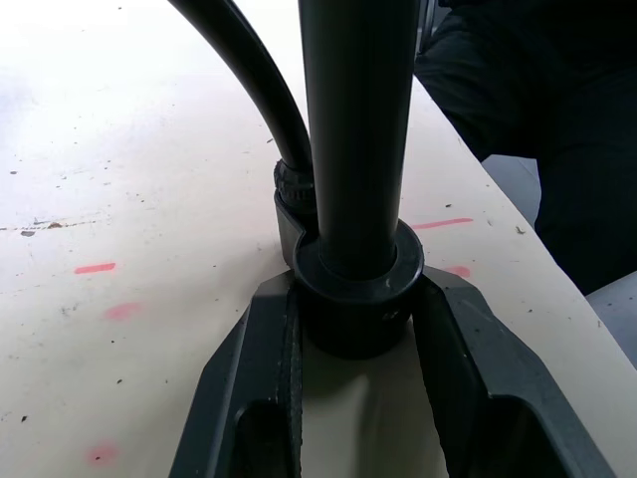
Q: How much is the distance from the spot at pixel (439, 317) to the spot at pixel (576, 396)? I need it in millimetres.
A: 44mm
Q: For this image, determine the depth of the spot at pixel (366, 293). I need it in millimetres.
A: 77mm
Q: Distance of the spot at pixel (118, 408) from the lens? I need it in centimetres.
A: 8.6cm
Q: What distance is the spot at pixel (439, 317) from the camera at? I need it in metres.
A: 0.073m
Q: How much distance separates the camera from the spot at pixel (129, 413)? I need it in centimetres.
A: 8.5cm
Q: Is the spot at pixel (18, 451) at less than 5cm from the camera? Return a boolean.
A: false
